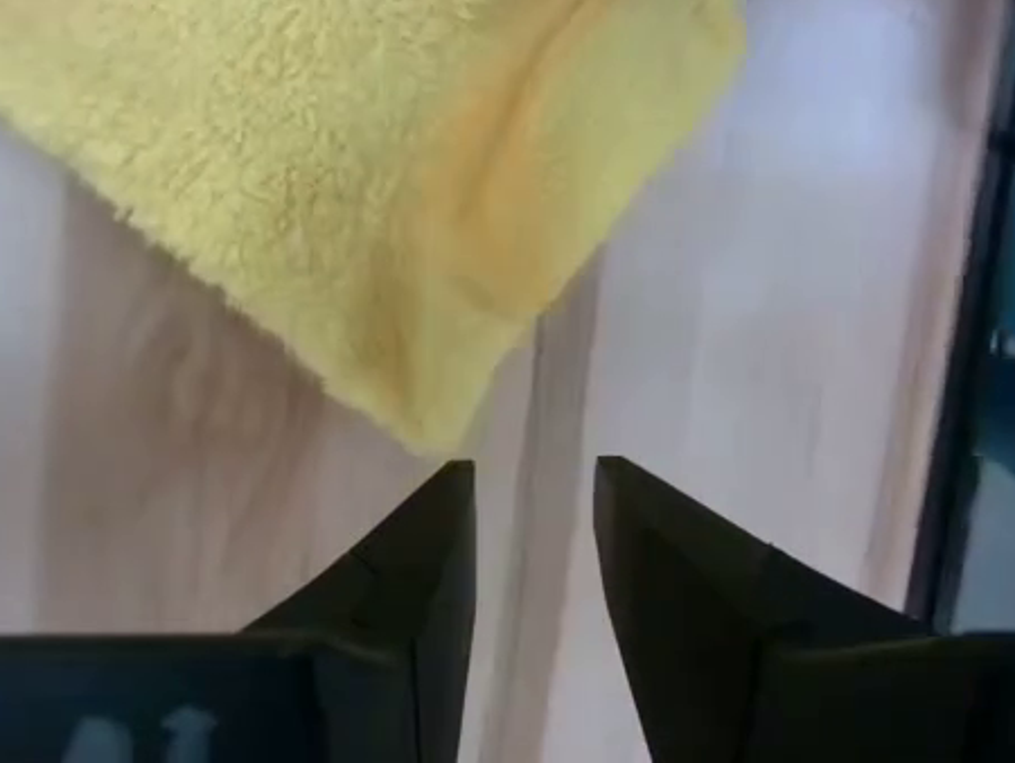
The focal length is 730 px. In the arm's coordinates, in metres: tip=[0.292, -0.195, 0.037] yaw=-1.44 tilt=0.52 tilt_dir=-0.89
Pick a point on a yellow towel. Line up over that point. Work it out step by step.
Yellow towel: pixel (375, 123)
Where the gripper would land: (433, 447)
Offset right in the picture ≈ -0.011 m
Offset up in the picture ≈ 0.060 m
Picture right, in the arm's axes = (cos(yaw), sin(yaw)) = (cos(-1.44), sin(-1.44)) = (0.130, -0.991)
Picture up, in the arm's axes = (-sin(yaw), cos(yaw)) = (0.991, 0.130)
Move = offset right × picture right + offset up × picture up = -0.011 × (0.130, -0.991) + 0.060 × (0.991, 0.130) = (0.058, 0.019) m
Goal = tip + move = (0.292, -0.195) + (0.058, 0.019) = (0.350, -0.176) m
Length of the move = √(0.058² + 0.019²) = 0.061 m
Lined up to begin with (within 0.02 m)? 0.061 ≥ 0.02, so no
